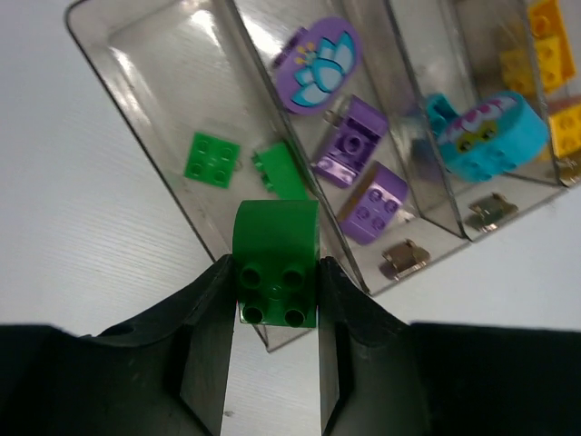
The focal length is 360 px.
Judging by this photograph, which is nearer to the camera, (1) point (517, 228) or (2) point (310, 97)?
(2) point (310, 97)

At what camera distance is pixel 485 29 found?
0.25m

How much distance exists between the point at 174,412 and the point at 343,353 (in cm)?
3.6

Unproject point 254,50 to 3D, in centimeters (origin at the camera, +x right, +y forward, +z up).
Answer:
(-1.7, 18.6, 9.1)

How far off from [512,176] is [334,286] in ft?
0.83

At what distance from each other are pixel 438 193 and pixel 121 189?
0.22m

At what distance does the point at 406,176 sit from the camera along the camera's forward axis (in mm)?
285

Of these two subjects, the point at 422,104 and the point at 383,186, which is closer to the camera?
the point at 422,104

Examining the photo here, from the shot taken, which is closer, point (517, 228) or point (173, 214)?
point (173, 214)

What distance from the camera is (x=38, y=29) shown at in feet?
0.71

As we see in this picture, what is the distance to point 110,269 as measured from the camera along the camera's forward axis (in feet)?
0.88

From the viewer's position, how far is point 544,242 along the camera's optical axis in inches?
13.16

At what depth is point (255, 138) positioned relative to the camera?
25.6 cm

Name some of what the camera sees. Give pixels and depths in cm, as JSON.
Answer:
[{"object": "green flat plate", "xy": [211, 157], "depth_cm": 22.2}, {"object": "green arched brick", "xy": [276, 238], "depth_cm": 13.1}, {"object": "containers", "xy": [146, 82], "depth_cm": 23.4}, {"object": "green block", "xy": [280, 173], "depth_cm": 23.2}, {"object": "purple flower disc", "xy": [317, 64], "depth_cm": 21.7}]

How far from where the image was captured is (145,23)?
0.22 meters

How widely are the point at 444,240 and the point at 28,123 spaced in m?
0.29

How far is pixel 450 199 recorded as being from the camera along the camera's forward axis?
0.23 m

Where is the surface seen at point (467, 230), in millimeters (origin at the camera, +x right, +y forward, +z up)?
(134, 260, -5)
